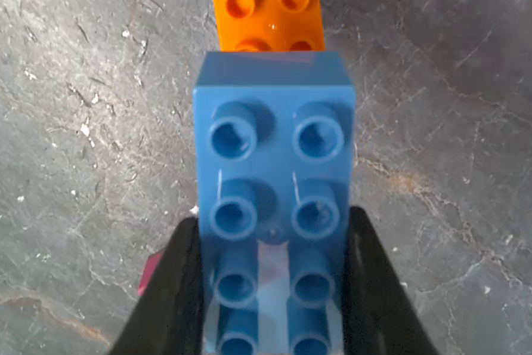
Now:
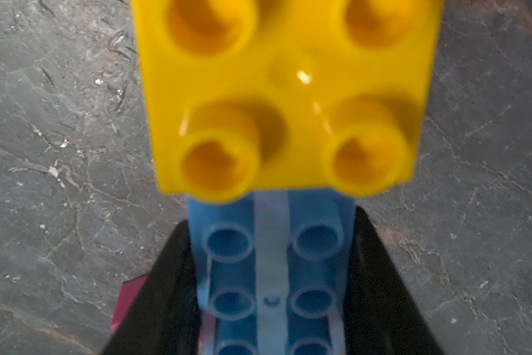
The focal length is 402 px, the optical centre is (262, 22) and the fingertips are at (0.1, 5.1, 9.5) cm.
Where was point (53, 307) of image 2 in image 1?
[81, 292]
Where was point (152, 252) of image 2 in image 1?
[175, 217]
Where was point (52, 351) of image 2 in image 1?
[78, 352]
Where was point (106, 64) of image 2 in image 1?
[132, 17]
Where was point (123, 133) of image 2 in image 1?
[147, 85]
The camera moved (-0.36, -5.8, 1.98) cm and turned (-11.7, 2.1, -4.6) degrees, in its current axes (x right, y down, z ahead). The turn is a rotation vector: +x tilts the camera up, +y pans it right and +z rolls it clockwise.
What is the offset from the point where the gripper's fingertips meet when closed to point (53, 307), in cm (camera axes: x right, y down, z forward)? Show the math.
In image 1: (81, 292)
Lens distortion: small
With the camera's turn undone = (81, 292) rotated by (11.7, -2.1, 4.6) degrees = (66, 175)
Parallax in y = 175 − 307 = -132 px
Pixels from centre = 175 − 22 = 153 px
Depth = (focal length × move down − pixels from centre × move ahead) ÷ parallax = (402 × (-5.8) − 153 × 1.98) ÷ (-132) = (-2331.6 − 302.94) ÷ (-132) = -2634.54 ÷ (-132) = 20.0 cm
Right of the camera ≈ -10.4 cm
Down from the camera ≈ 13.3 cm
From the fingertips = (right, down, depth) − fingertips = (-10.4, 13.3, 20.0) − (0.1, 5.1, 9.5) = (-10.5, 8.2, 10.5) cm
Between the fingers? no
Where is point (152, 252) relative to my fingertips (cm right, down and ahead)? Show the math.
In image 1: (175, 217)
Lens distortion: small
With the camera's turn undone = (175, 217) rotated by (11.7, -2.1, 4.6) degrees = (155, 117)
Parallax in y = 117 − 252 = -135 px
Pixels from centre = 117 − 22 = 95 px
Depth = (focal length × move down − pixels from centre × move ahead) ÷ parallax = (402 × (-5.8) − 95 × 1.98) ÷ (-135) = (-2331.6 − 188.1) ÷ (-135) = -2519.7 ÷ (-135) = 18.7 cm
Right of the camera ≈ -5.1 cm
Down from the camera ≈ 10.0 cm
From the fingertips = (right, down, depth) − fingertips = (-5.1, 10.0, 18.7) − (0.1, 5.1, 9.5) = (-5.2, 4.9, 9.2) cm
Between the fingers? no
